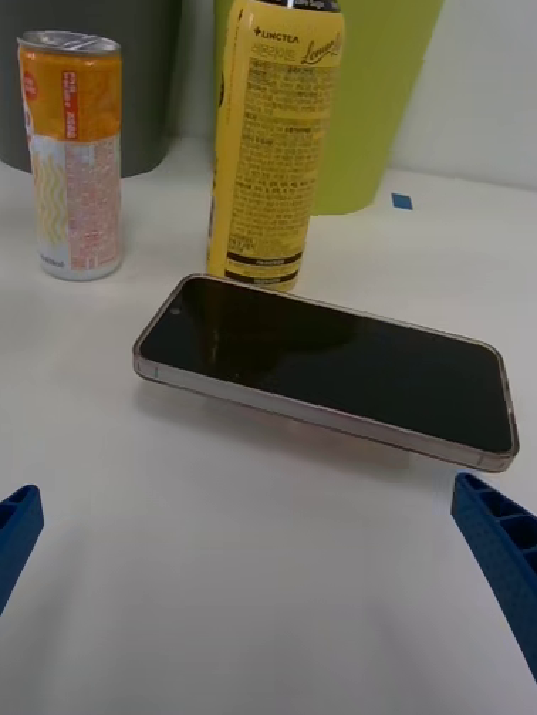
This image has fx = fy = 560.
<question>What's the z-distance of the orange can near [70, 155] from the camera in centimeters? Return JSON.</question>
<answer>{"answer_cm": 29.1}</answer>
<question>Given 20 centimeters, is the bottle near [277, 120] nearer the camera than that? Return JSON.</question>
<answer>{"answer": false}</answer>
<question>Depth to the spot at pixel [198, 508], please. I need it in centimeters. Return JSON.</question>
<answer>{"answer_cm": 22.4}</answer>
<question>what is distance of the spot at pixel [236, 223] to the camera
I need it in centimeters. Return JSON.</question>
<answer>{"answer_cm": 32.7}</answer>
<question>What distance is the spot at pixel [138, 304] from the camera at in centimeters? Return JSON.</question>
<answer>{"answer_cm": 33.2}</answer>
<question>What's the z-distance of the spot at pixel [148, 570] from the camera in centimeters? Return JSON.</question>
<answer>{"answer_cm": 20.0}</answer>
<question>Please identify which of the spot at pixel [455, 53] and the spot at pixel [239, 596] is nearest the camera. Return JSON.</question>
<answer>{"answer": "spot at pixel [239, 596]"}</answer>
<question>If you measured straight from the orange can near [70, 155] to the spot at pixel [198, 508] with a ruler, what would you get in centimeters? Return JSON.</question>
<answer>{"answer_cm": 19.8}</answer>
